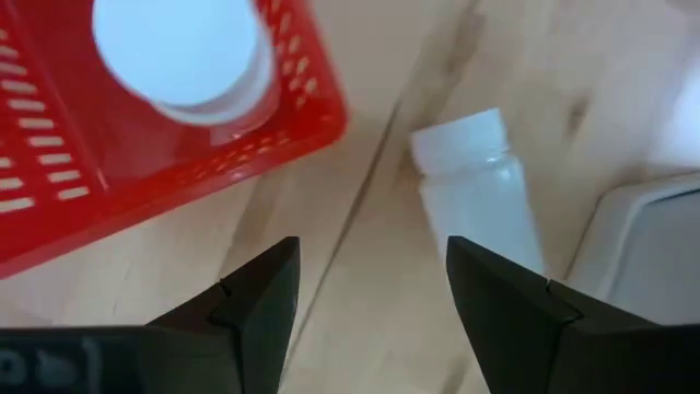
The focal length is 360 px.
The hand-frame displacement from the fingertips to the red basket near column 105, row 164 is 11.1 cm left, 1.6 cm up and 4.6 cm forward.
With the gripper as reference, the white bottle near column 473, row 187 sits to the right.
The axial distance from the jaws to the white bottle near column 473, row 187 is 2.7 cm.
